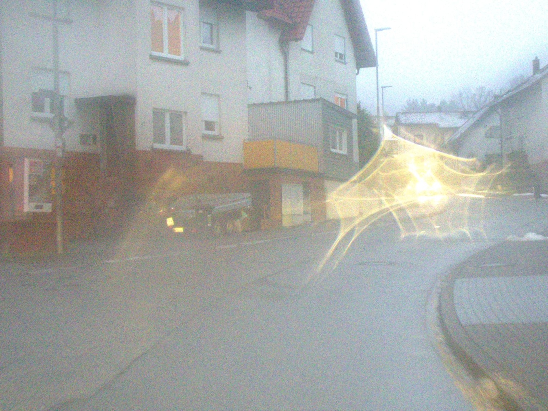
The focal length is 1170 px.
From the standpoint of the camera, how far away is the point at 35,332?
11.6 m

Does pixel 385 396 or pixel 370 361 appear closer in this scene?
pixel 385 396

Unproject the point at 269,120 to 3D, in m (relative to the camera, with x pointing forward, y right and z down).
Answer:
(43.95, -0.17, -3.16)

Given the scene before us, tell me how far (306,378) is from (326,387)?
1.31 feet

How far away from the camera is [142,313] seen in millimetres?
12777

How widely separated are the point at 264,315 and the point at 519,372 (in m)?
4.83

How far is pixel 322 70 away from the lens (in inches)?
2100

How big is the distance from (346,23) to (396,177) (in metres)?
11.1

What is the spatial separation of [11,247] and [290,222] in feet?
56.0

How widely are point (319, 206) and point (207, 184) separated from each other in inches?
242

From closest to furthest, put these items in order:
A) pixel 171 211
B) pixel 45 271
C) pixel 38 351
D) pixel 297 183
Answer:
1. pixel 38 351
2. pixel 45 271
3. pixel 171 211
4. pixel 297 183

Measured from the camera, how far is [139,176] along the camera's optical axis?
32.9 metres

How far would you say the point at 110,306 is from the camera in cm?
1392

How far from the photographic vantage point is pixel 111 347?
1050cm

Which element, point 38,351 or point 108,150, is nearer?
point 38,351

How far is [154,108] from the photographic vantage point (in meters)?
33.2

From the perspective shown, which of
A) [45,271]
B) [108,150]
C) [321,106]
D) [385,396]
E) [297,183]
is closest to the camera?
[385,396]

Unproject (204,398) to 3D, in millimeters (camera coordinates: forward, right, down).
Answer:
(8310, -494, 1360)

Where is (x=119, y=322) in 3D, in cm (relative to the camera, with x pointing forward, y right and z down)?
(1219, -161, 120)

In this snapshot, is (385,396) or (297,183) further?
(297,183)

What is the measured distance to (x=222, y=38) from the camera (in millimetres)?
38549

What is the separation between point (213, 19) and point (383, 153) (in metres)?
23.4

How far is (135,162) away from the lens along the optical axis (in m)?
32.9
